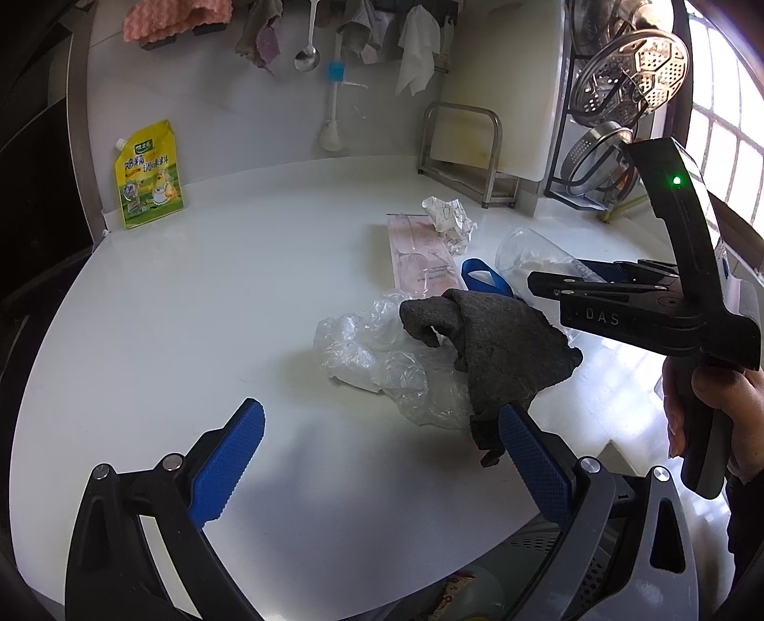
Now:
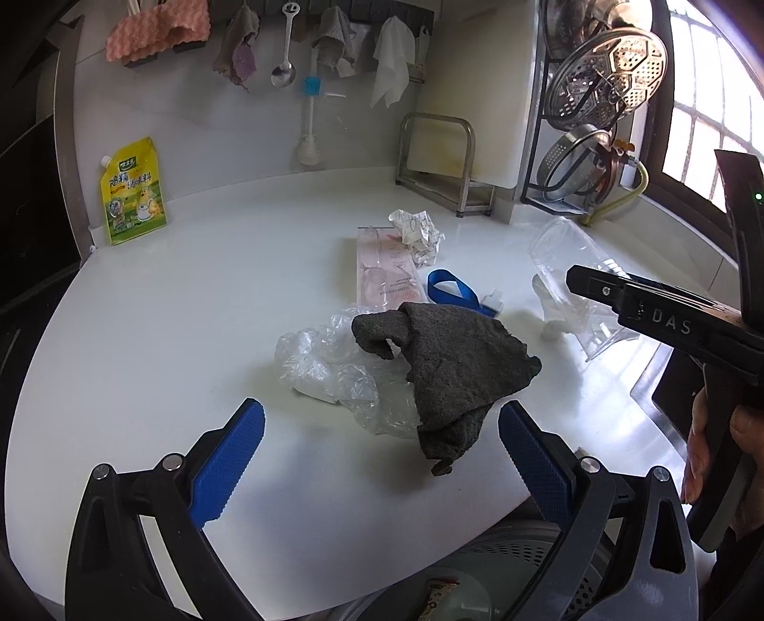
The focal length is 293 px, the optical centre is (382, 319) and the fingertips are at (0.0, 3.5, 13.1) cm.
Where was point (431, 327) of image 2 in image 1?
[480, 314]
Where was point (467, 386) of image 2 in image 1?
[517, 375]
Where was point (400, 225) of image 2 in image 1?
[433, 212]
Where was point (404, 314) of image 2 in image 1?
[451, 301]
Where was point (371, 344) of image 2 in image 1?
[421, 330]
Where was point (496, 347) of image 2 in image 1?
[540, 337]
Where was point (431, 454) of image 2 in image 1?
[482, 445]
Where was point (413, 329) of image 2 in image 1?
[463, 316]
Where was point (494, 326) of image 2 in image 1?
[536, 316]
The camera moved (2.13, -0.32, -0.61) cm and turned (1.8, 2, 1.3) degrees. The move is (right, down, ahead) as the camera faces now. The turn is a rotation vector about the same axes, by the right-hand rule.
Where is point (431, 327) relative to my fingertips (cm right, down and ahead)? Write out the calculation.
Match in image 1: (480, 314)
Lens distortion: too large to triangulate
Estimated depth ≈ 16.3 cm
Right of the camera = (x - centre x) * depth / focal length = (431 - 382) * 16.3 / 293 = 2.7 cm
Down from the camera = (y - centre y) * depth / focal length = (327 - 319) * 16.3 / 293 = 0.4 cm
From the fingertips = (right, down, depth) - fingertips = (2.7, 0.4, 16.3) - (0.0, 3.5, 13.1) = (2.7, -3.1, 3.2) cm
Between the fingers? no
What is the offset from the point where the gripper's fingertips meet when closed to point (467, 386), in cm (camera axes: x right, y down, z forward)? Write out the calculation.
Match in image 1: (517, 375)
Lens distortion: too large to triangulate
Estimated depth ≈ 14.5 cm
Right of the camera ≈ 4.4 cm
Down from the camera ≈ 3.5 cm
From the fingertips = (right, down, depth) - fingertips = (4.4, 3.5, 14.5) - (0.0, 3.5, 13.1) = (4.4, 0.0, 1.4) cm
Between the fingers? maybe
